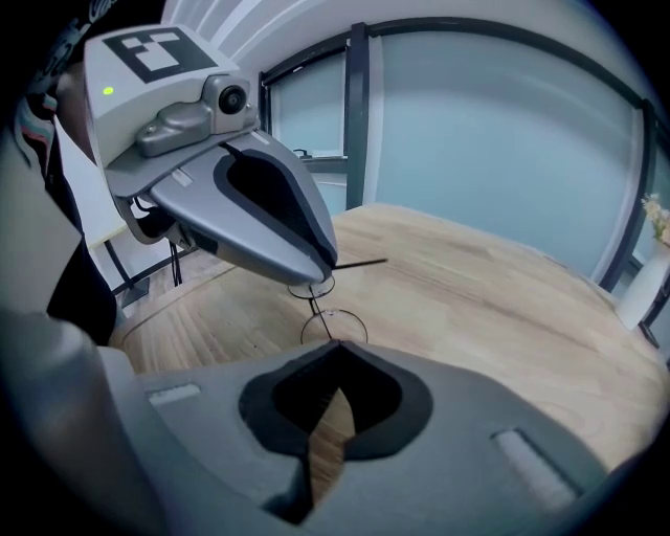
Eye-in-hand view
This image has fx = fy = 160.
quick check: pixel 397,180 or pixel 314,245 closer to cam?
(1) pixel 397,180
(2) pixel 314,245
(2) pixel 314,245
Need depth of pixel 229,280 from the camera.
(1) 13.3 cm
(2) 20.3 cm
(2) 20.3 cm
Out of pixel 428,233 and pixel 369,265, which is closer in?
(1) pixel 369,265
(2) pixel 428,233
(1) pixel 369,265
Which is farther out, pixel 455,208 or pixel 400,280?
(1) pixel 455,208
(2) pixel 400,280
(1) pixel 455,208
